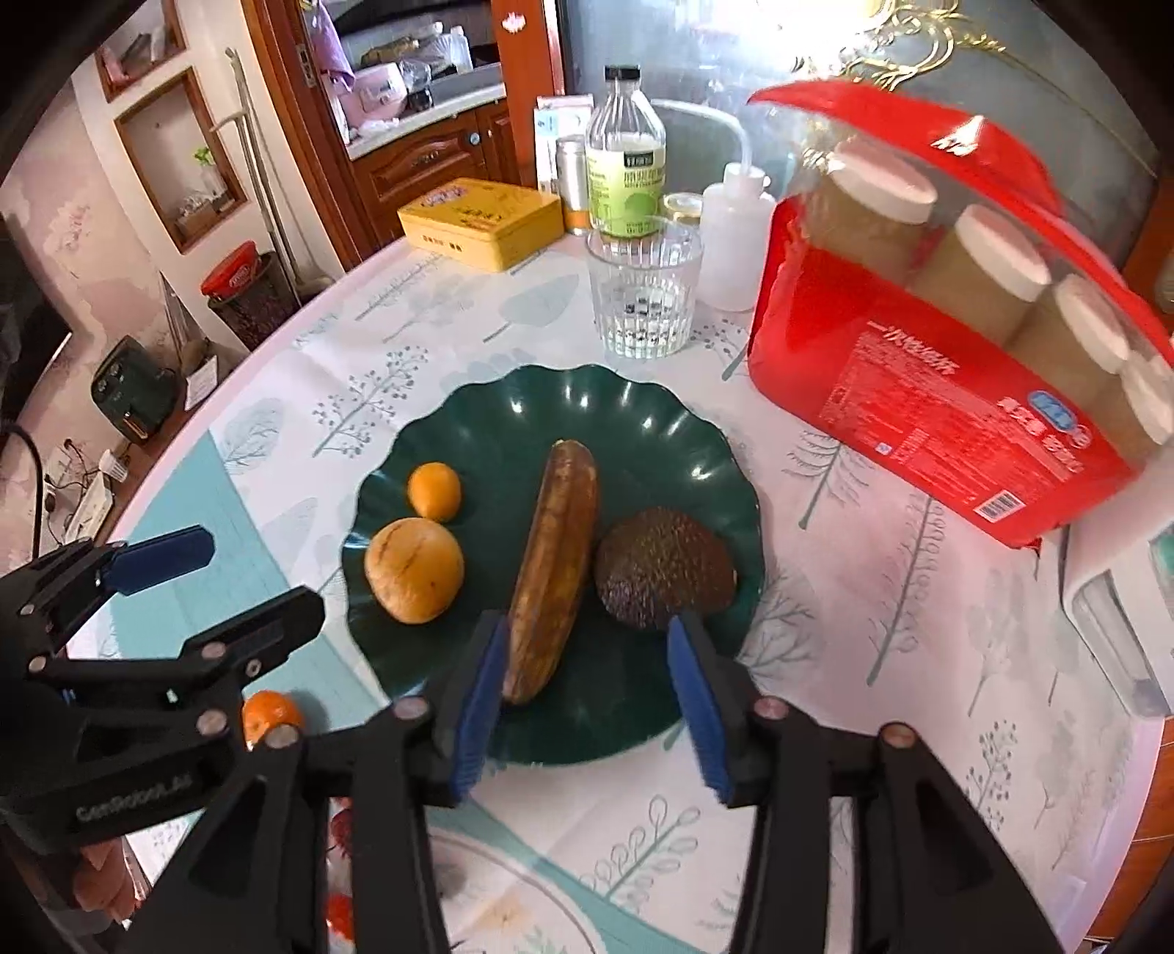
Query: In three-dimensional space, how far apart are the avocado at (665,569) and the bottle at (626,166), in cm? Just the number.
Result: 34.0
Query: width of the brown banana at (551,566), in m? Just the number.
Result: 0.032
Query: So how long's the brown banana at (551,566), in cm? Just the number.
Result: 13.5
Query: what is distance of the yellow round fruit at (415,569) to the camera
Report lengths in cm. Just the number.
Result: 20.7
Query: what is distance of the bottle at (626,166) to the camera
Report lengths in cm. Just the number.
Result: 30.6
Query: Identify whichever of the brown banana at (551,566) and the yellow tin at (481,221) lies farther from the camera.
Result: yellow tin
